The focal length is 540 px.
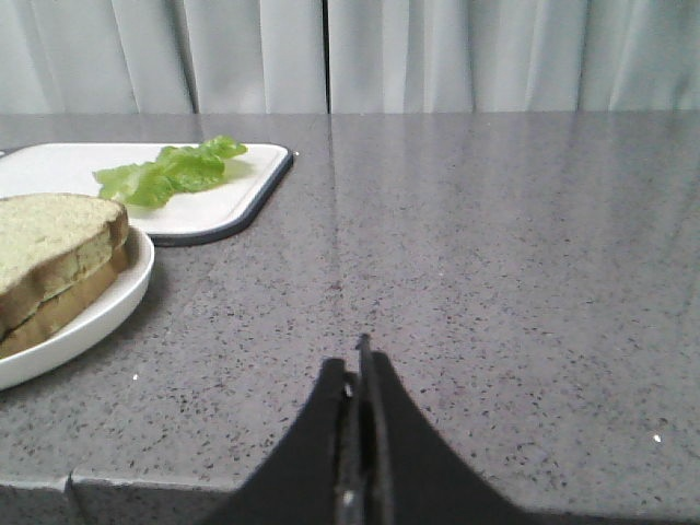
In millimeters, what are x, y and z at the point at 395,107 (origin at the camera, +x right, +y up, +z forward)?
(68, 199, 756)

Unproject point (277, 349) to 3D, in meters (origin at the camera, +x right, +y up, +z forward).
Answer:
(-0.035, -0.050, 0.273)

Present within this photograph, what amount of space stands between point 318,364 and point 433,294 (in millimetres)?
89

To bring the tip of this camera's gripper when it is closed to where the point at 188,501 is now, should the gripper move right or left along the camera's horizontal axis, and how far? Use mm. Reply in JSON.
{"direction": "left", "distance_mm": 62}

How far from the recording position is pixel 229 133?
0.676 metres

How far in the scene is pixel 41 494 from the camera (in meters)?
0.205

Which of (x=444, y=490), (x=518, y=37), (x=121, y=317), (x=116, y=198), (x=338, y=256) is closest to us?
(x=444, y=490)

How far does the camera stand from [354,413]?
3.66 inches

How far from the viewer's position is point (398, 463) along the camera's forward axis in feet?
0.242

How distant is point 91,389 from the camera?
0.250m

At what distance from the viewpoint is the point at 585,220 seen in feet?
1.326

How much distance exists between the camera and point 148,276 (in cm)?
30.4

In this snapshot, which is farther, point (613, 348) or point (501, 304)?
point (501, 304)

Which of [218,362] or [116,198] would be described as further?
[116,198]

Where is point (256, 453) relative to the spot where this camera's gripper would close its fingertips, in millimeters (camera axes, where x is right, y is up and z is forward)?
(-38, -48, 97)

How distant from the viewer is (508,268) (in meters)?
0.341

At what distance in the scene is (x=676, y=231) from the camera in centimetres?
38.1

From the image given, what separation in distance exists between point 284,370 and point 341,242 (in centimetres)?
14.4

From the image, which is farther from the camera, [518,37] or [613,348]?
[518,37]

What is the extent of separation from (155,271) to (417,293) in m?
0.170

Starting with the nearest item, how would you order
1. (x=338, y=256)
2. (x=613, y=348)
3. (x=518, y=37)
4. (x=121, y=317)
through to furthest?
(x=613, y=348), (x=121, y=317), (x=338, y=256), (x=518, y=37)

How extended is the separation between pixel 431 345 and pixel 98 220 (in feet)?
0.692

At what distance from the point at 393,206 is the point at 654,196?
21.3 centimetres

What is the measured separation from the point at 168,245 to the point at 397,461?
338 millimetres

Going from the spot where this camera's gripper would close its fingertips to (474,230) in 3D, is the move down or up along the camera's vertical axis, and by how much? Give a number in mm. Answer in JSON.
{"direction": "up", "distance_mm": 46}

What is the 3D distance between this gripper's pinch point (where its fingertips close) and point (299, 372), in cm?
14.4

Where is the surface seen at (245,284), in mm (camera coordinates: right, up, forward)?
(-62, -22, 332)
